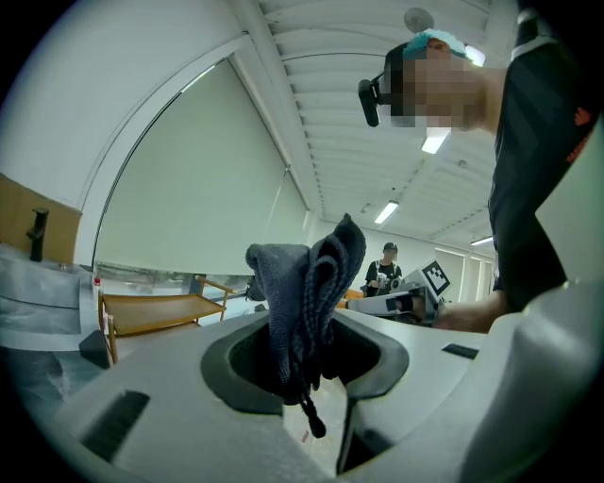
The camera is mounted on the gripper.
[INFO] point (320, 167) distance from viewpoint: 2.7 meters
[INFO] camera-to-point (343, 165) distance: 2.4 meters
[INFO] distant one of point (421, 179), point (406, 189): Point (406, 189)
[INFO] line length point (406, 189) to point (320, 167): 1.8 meters
[INFO] depth at point (391, 174): 2.2 meters
[INFO] point (216, 179) distance from viewpoint: 1.1 meters
[INFO] straight-line distance point (239, 335) to point (216, 179): 1.4 meters
